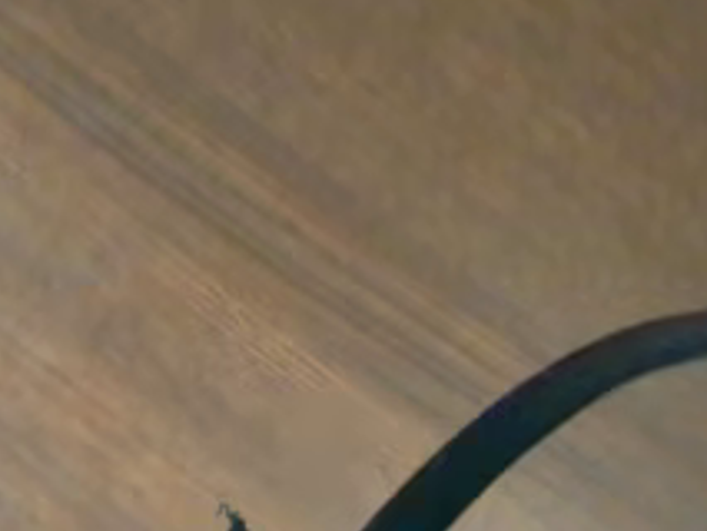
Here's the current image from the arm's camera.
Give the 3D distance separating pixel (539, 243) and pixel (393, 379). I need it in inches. 2.4 in
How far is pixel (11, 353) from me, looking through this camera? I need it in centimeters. 33.0 cm
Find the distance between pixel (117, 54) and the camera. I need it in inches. 12.5 in
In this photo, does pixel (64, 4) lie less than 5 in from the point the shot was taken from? no
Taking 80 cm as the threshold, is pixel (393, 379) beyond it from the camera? no
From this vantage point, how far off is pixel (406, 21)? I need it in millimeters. 318 mm
